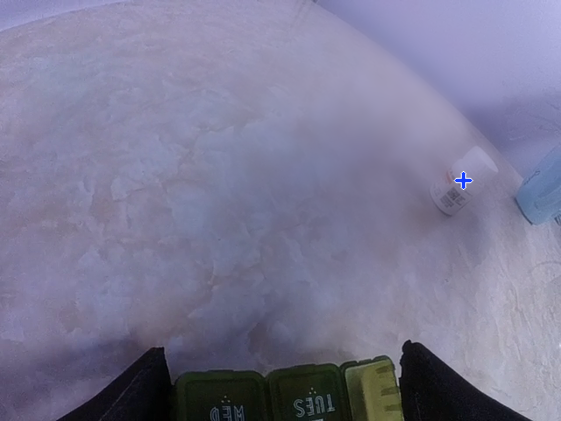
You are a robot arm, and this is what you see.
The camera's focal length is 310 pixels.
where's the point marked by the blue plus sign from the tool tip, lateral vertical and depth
14.6 cm to the right, 1.3 cm up, 14.4 cm forward
